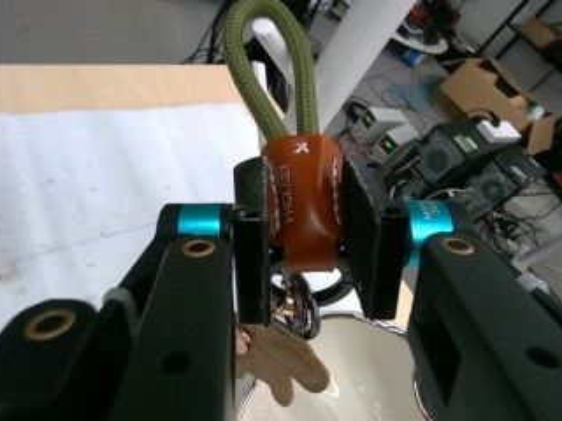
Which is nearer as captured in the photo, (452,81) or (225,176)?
(225,176)

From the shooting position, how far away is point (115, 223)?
29.5cm

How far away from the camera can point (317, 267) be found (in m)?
0.105

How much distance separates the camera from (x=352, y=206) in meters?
0.100

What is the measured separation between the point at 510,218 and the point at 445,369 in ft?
6.475

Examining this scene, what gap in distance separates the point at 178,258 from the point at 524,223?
2144 millimetres

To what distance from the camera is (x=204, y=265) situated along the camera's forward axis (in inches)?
2.75

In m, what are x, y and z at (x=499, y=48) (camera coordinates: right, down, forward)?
(1.537, -1.143, 2.690)

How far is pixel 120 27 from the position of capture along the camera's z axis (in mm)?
1588

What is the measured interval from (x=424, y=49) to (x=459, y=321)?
283.2cm

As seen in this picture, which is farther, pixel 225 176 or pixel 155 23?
pixel 155 23

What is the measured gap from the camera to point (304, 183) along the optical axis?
106 millimetres

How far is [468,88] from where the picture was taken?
2.204 m

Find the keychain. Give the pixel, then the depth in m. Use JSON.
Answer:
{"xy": [302, 206], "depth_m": 0.105}

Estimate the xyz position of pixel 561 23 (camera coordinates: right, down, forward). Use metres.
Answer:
(1.794, -1.199, 2.459)

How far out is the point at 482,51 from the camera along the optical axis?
2739mm

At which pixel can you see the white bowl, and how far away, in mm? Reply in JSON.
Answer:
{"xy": [359, 369], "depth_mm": 226}

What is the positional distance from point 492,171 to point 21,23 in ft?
5.957

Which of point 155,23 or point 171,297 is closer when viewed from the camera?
point 171,297
